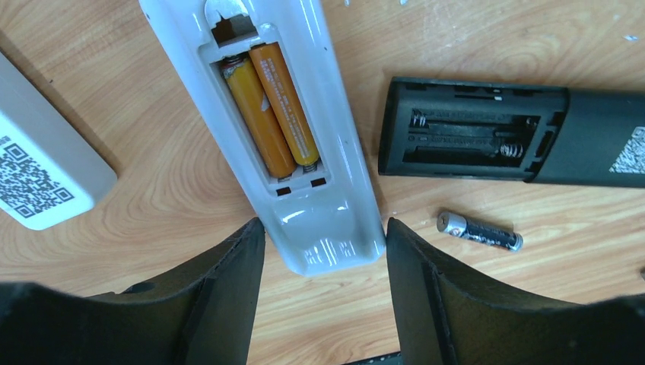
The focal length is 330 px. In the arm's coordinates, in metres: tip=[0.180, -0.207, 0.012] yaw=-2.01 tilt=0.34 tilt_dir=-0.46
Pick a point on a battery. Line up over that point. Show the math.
Battery: at (462, 227)
Spot straight below the gripper: (325, 224)
Offset right in the image: about 0.064 m
Offset up in the image: about -0.002 m
Image right, in the arm's axes = (cos(yaw), sin(yaw)) = (cos(-2.01), sin(-2.01)) = (-0.425, -0.905)
Image up, in the arm's axes = (-sin(yaw), cos(yaw)) = (0.905, -0.425)
Move = offset right * image right + offset up * image up = 0.064 * (-0.425, -0.905) + (-0.002) * (0.905, -0.425) = (-0.029, -0.057) m
New position = tip + move = (0.180, -0.207) + (-0.029, -0.057) = (0.151, -0.264) m
Distance to move = sqrt((-0.029)^2 + (-0.057)^2) = 0.064 m
Lined up to begin with (within 0.02 m)? 0.064 >= 0.02, so no
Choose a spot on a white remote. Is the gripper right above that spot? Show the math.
White remote: at (57, 176)
Spot straight below the gripper: (325, 224)
Offset right in the image: about -0.096 m
Offset up in the image: about 0.033 m
Image right, in the arm's axes = (cos(yaw), sin(yaw)) = (cos(-2.01), sin(-2.01)) = (-0.425, -0.905)
Image up, in the arm's axes = (-sin(yaw), cos(yaw)) = (0.905, -0.425)
Move = offset right * image right + offset up * image up = -0.096 * (-0.425, -0.905) + 0.033 * (0.905, -0.425) = (0.071, 0.073) m
New position = tip + move = (0.180, -0.207) + (0.071, 0.073) = (0.251, -0.134) m
Distance to move = sqrt(0.071^2 + 0.073^2) = 0.102 m
Lined up (within 0.02 m)? 0.102 >= 0.02, so no
